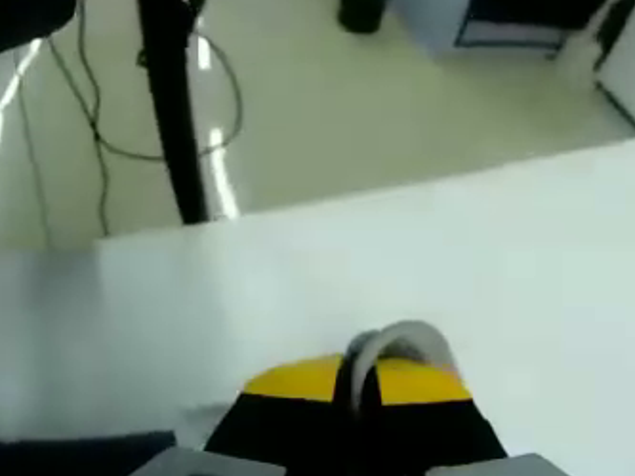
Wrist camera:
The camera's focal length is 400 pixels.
Operator: So is the surface at (50, 198) further from the camera than 20 inches, would you say? Yes or no?
Robot: yes
Operator: I'd like the distance from the camera to the surface at (204, 389).
Robot: The depth is 5.8 inches.
Operator: Find the depth of the surface at (355, 166).
Robot: Somewhere near 52.5 inches.
Operator: Is the surface at (605, 257) nearer the camera than the surface at (552, 456), or is it the reverse?
Robot: The surface at (552, 456) is nearer.
